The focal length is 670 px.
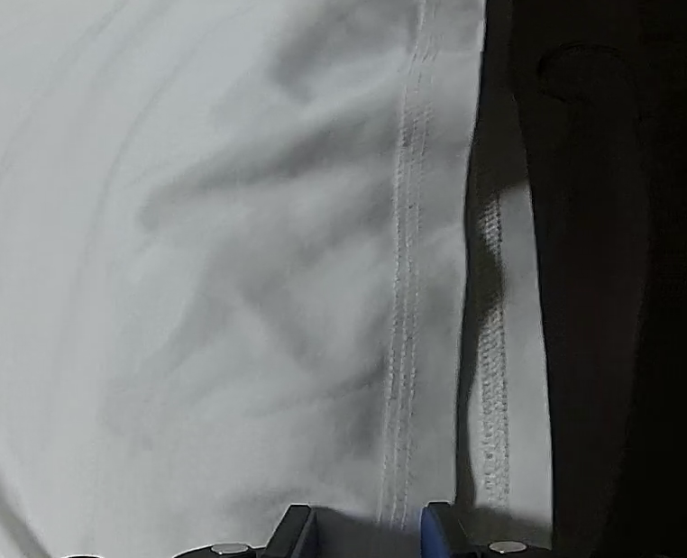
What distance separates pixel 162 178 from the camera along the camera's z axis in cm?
19.7

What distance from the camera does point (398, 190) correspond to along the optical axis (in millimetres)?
170

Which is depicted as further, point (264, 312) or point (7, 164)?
point (7, 164)

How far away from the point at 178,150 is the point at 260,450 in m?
0.09

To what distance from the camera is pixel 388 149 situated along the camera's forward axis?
0.17m

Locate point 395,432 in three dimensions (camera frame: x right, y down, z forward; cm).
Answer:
(1.2, 3.5, 15.0)

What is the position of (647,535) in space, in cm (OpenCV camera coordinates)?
(5.9, 4.8, 11.4)

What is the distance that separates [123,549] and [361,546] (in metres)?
0.07

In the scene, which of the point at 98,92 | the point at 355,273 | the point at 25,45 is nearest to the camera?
the point at 355,273

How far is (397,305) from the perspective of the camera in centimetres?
16.0

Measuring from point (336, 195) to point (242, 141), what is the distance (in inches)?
1.32

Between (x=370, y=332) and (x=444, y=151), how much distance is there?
5.0 centimetres

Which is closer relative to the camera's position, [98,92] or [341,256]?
[341,256]

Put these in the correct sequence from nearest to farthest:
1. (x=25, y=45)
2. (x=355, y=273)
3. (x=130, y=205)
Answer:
(x=355, y=273) → (x=130, y=205) → (x=25, y=45)

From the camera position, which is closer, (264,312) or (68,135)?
(264,312)

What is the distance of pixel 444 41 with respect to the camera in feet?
0.59

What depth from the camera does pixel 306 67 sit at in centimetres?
18.7

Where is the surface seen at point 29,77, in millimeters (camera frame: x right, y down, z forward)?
(-156, -104, 300)

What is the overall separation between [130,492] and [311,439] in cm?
5.7

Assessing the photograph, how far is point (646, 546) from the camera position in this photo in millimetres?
114

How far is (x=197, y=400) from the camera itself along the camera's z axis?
0.17 metres

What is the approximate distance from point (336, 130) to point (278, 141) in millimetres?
16

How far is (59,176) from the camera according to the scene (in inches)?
9.64
